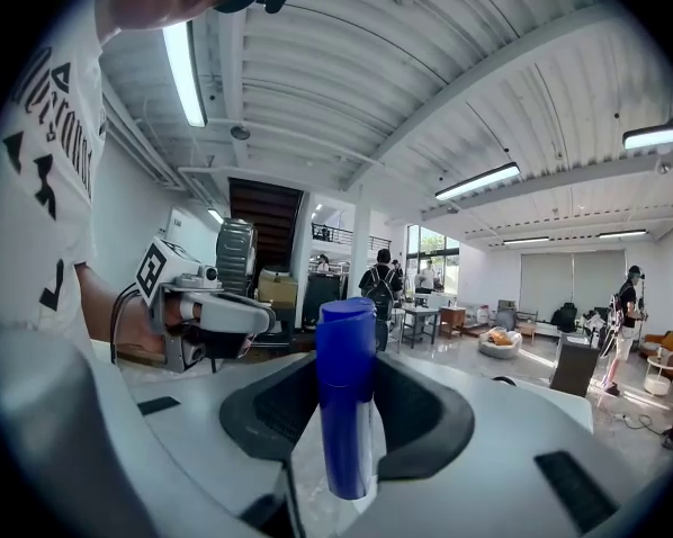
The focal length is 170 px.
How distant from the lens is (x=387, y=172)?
2.347 m

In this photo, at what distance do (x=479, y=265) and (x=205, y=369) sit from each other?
7.606 meters

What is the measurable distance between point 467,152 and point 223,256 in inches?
144.40

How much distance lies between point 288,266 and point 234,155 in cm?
248.7

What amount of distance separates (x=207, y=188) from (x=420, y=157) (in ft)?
12.210

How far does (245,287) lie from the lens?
249.0cm

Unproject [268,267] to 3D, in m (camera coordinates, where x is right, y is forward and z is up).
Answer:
(-1.337, 3.240, 0.034)

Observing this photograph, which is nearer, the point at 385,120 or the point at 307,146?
the point at 385,120

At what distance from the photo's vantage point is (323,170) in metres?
2.529

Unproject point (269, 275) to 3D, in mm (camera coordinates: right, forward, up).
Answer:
(-1183, 2916, -108)

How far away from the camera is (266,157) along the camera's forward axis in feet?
7.304

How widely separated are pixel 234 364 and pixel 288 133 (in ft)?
9.537

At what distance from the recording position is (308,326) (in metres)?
2.847

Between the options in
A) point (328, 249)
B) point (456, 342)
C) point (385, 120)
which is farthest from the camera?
point (328, 249)

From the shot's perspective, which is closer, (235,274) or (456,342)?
(235,274)

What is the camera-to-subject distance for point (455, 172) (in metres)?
1.963

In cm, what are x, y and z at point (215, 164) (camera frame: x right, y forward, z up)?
(-189.3, 211.4, 160.0)

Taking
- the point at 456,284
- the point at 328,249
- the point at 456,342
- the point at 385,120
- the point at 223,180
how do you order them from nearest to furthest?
the point at 385,120 < the point at 223,180 < the point at 456,342 < the point at 456,284 < the point at 328,249

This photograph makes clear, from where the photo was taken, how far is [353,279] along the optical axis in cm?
290.6

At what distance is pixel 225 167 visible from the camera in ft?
6.899

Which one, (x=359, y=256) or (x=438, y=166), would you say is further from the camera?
(x=359, y=256)

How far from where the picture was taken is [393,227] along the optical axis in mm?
6701

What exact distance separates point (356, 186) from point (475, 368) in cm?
362.2
